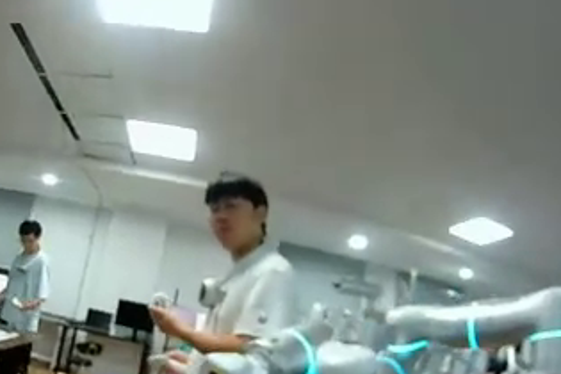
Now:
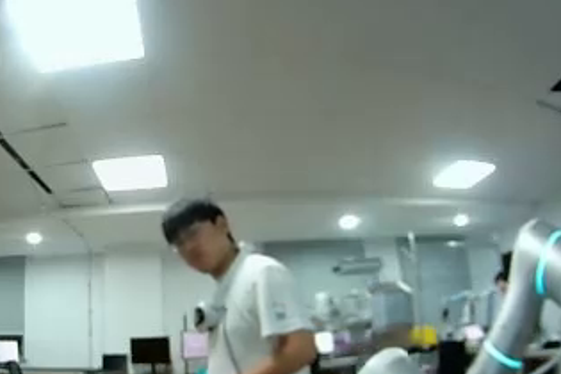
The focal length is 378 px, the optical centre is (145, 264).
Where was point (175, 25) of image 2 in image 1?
[246, 11]
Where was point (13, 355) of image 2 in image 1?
[1, 288]
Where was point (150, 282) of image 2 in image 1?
[151, 248]
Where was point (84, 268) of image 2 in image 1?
[90, 220]
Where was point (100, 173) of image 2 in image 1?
[132, 132]
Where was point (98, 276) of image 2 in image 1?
[102, 231]
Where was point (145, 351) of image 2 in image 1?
[130, 315]
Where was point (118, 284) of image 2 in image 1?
[120, 243]
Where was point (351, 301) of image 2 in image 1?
[343, 320]
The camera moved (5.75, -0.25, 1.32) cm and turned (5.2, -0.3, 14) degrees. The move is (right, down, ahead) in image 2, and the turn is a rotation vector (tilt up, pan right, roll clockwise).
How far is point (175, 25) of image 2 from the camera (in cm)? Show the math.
Same point in image 1: (246, 11)
Lens distortion: too large to triangulate
Estimated depth ≈ 164.3 cm
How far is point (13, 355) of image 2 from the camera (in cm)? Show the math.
Same point in image 1: (1, 288)
Lens distortion: too large to triangulate
Estimated depth ≈ 508.9 cm
